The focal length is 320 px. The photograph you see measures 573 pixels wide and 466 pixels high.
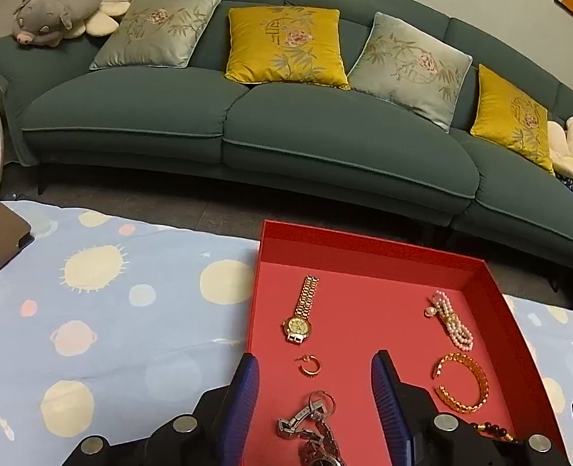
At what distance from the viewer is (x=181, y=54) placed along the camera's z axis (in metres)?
0.968

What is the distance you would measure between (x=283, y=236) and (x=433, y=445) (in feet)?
0.785

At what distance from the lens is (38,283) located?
241 mm

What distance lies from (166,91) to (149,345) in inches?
30.99

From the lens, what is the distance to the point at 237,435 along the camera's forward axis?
0.265ft

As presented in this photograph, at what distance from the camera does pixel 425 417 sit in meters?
0.072

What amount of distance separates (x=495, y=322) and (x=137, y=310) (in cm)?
33.2

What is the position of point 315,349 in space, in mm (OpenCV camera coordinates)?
(22, 91, 244)

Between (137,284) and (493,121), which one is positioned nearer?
(137,284)

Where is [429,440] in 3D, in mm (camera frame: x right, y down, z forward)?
(36, 52, 65)

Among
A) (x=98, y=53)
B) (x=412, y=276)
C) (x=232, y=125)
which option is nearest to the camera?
(x=412, y=276)

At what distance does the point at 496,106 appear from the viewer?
1.026 m

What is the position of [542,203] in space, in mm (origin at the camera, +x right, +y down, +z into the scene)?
(808, -130, 800)

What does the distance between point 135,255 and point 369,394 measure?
244 mm

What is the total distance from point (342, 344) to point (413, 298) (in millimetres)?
105

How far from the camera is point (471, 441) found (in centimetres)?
5.8

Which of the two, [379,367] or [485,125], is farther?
[485,125]

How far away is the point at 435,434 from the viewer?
0.209 ft

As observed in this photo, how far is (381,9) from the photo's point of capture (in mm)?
1100

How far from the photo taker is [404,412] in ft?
0.246

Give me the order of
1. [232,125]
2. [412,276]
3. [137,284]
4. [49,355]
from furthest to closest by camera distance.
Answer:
1. [232,125]
2. [412,276]
3. [137,284]
4. [49,355]

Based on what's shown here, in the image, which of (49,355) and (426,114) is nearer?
(49,355)

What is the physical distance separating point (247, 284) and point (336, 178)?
0.570 m
